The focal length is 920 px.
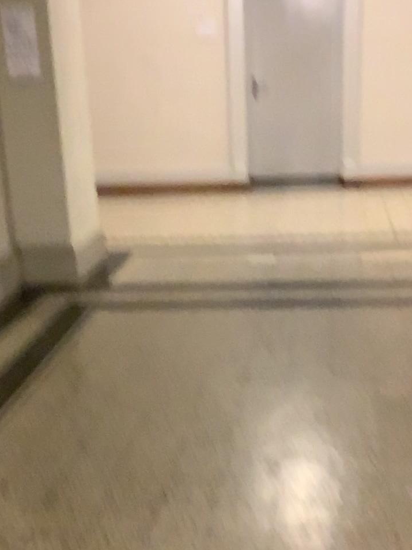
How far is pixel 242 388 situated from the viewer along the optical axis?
14.5 ft

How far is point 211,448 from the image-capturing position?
3.75 m

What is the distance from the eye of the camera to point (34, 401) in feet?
14.4

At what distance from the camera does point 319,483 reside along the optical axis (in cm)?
337

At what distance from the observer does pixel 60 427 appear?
406 centimetres

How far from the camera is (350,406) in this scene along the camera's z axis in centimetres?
413

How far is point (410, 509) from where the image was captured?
314cm
